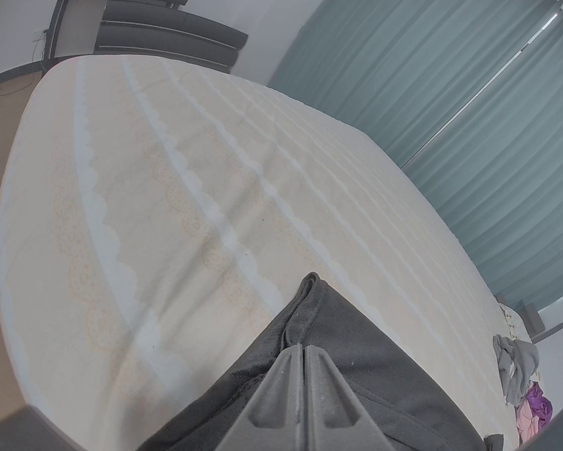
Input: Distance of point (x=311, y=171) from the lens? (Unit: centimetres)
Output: 29.6
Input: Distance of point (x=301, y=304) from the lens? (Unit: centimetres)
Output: 12.9
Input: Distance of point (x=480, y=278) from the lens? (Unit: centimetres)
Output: 75.4
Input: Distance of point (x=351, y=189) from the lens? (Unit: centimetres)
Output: 33.7
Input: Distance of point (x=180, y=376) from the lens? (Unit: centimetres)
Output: 7.7
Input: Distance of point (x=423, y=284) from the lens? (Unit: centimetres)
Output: 26.5
